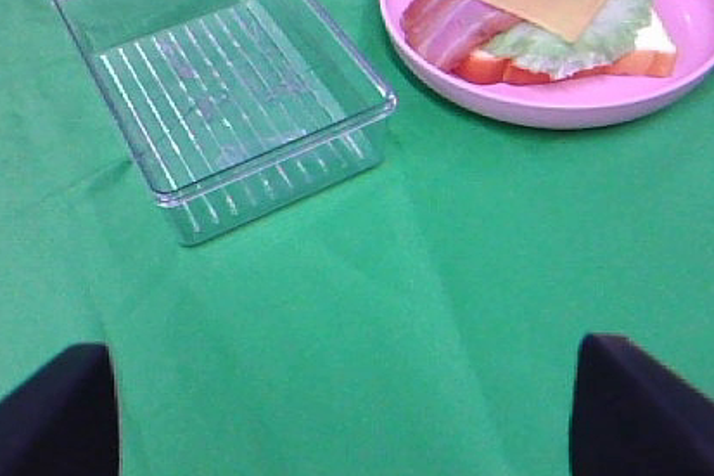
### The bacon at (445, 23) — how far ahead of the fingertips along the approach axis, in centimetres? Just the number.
40.1

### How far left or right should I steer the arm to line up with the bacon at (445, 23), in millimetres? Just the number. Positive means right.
67

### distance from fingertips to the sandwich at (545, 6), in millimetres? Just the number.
422

